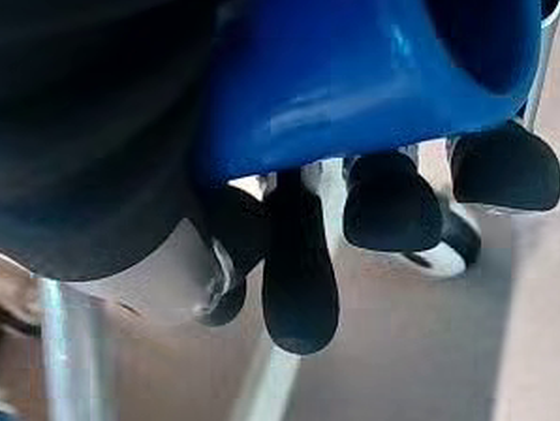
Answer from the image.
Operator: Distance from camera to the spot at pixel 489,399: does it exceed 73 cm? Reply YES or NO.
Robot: NO
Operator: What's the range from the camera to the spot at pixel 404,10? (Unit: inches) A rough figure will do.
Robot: 3 in
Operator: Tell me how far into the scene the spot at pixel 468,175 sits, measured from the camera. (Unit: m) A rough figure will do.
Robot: 0.14 m
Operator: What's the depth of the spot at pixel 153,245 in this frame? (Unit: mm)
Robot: 92 mm
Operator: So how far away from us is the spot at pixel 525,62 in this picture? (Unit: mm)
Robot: 78 mm
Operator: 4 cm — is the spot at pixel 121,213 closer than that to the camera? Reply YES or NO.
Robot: NO
